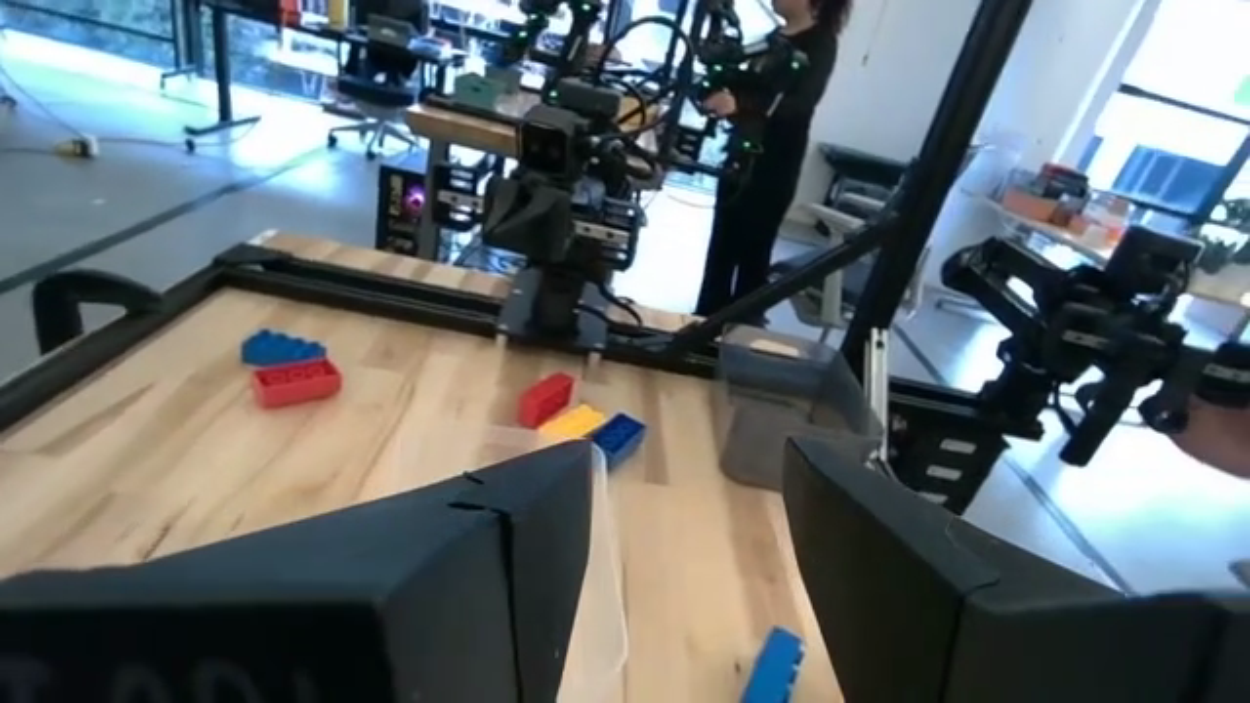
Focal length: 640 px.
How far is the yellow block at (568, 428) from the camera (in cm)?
61.8
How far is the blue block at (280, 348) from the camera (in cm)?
56.4
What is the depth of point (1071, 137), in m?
3.690
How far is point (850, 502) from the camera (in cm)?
7.9
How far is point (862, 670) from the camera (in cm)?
7.8
